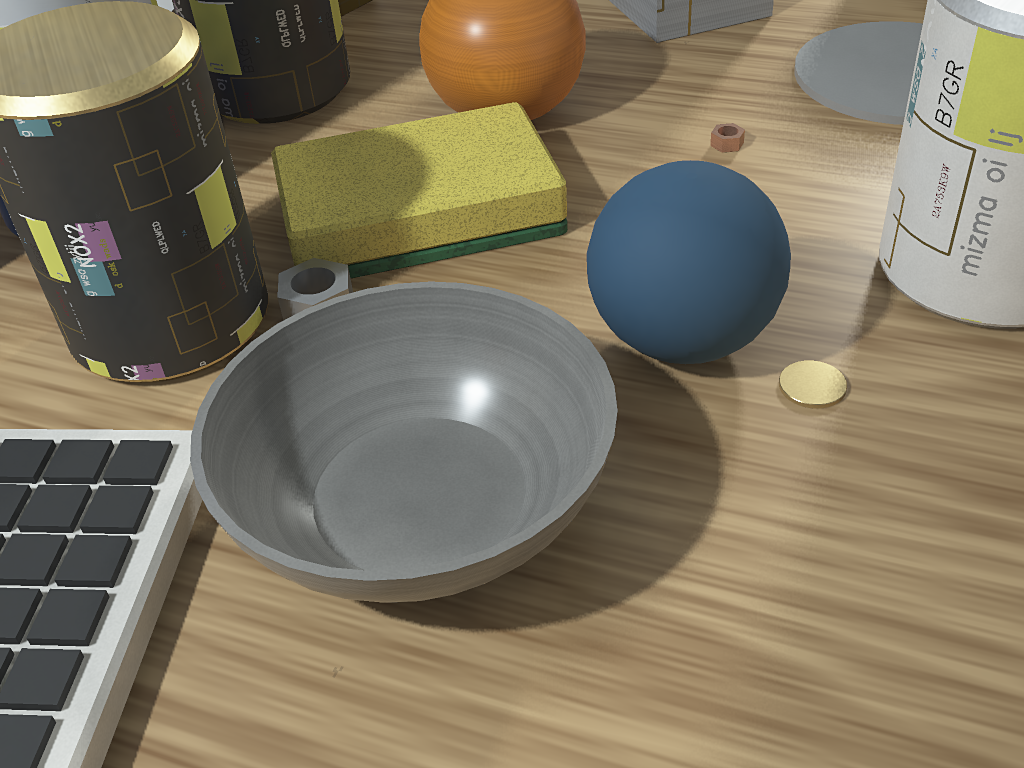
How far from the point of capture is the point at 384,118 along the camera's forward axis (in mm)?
517

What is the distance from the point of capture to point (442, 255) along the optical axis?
0.426 meters

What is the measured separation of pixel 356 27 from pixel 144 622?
15.56 inches

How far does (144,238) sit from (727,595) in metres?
0.208

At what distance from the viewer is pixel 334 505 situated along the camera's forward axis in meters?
0.331

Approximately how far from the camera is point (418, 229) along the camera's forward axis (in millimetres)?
416

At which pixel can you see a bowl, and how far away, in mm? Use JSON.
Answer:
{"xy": [405, 439], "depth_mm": 350}

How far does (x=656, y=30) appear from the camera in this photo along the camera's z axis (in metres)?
0.552

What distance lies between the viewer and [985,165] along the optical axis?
338 mm

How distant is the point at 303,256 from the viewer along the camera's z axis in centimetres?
41.0

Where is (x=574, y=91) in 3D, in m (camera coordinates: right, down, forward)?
(0.030, -0.141, 0.525)

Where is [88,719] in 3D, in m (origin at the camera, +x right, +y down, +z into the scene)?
(-0.105, 0.083, 0.270)

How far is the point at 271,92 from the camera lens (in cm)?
50.4

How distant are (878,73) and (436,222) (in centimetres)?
23.7

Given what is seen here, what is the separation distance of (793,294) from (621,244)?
92 mm

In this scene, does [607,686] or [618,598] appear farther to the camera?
[618,598]

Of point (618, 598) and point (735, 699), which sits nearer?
point (735, 699)

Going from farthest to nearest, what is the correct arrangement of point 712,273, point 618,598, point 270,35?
point 270,35, point 712,273, point 618,598

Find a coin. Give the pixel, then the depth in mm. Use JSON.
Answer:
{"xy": [812, 384], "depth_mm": 360}
